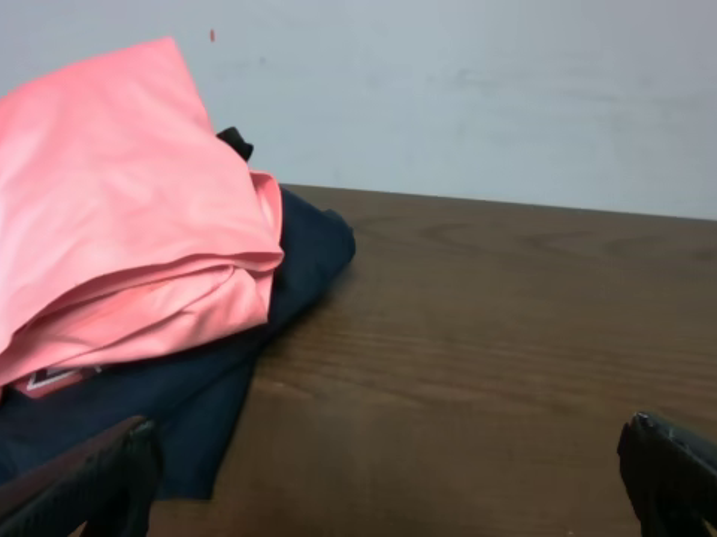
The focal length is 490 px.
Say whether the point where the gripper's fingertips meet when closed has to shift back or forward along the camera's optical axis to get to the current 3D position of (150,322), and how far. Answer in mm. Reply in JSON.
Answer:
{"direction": "forward", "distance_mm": 156}

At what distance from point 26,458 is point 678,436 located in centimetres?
26.2

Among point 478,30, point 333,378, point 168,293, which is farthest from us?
point 478,30

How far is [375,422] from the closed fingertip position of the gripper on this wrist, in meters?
0.216

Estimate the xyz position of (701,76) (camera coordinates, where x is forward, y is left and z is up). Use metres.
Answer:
(0.512, -0.384, 0.215)

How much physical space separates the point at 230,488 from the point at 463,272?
28.3 cm

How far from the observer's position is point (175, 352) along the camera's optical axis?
10.86 inches

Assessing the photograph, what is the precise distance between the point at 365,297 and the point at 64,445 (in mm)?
237

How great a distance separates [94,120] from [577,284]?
40.8cm

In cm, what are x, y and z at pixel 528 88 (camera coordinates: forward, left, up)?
(53.7, -19.3, 20.4)

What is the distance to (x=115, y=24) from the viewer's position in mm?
546

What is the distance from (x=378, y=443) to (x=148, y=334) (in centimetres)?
14.3

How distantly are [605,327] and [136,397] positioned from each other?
35.2cm

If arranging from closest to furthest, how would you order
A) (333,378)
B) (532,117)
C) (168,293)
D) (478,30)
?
(168,293)
(333,378)
(478,30)
(532,117)

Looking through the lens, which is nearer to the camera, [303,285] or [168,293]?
[168,293]

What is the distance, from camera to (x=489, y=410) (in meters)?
0.314

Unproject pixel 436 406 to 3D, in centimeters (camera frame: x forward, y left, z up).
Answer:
(31.4, -5.2, -9.0)

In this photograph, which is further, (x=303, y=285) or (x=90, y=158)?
(x=303, y=285)

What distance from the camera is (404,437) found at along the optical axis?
293mm

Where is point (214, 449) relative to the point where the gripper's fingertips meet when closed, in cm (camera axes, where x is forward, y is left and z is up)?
(17.3, 8.4, -6.4)

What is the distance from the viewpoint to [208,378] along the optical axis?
0.283 m

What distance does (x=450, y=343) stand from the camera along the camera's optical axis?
0.369 metres

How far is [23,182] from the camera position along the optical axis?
252mm

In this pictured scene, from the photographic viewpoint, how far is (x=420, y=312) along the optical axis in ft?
1.317

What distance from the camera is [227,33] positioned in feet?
1.769

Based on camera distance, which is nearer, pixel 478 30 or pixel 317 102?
pixel 478 30

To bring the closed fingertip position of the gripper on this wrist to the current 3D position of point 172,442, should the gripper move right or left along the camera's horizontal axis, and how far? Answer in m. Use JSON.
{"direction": "left", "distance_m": 0.102}
